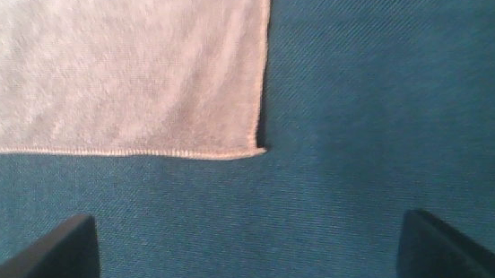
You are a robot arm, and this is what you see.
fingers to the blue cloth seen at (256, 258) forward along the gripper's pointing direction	105 mm
